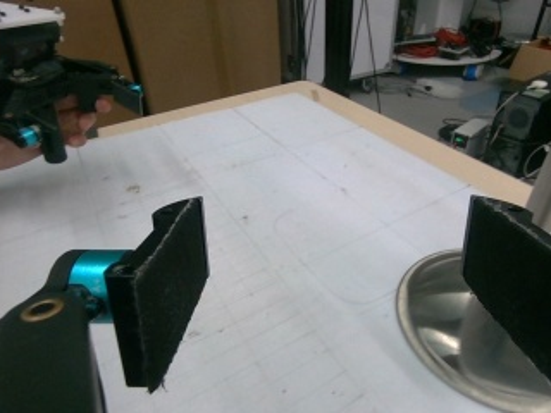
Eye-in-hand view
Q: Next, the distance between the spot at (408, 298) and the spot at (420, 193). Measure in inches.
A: roughly 6.3 inches
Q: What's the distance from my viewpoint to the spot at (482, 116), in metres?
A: roughly 2.065 metres
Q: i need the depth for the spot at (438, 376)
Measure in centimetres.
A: roughly 24.6 centimetres
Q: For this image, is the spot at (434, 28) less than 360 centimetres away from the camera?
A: yes
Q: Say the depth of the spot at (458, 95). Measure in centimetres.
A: roughly 233.8 centimetres
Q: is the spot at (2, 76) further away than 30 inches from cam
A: no
